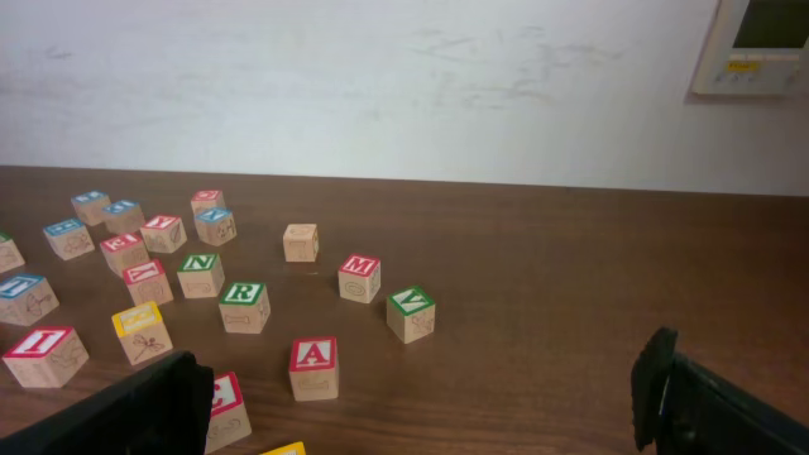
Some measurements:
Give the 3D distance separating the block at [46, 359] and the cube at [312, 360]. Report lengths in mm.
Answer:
185 mm
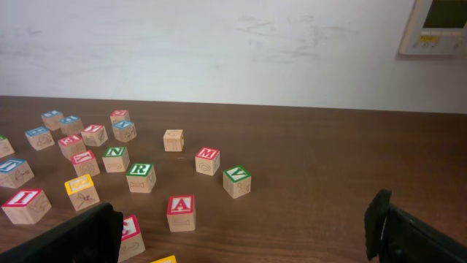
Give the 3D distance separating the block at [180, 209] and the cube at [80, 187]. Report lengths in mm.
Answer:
142 mm
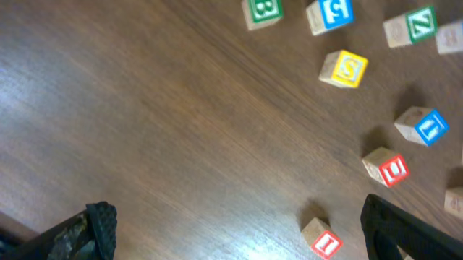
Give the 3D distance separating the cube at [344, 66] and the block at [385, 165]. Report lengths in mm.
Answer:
122 mm
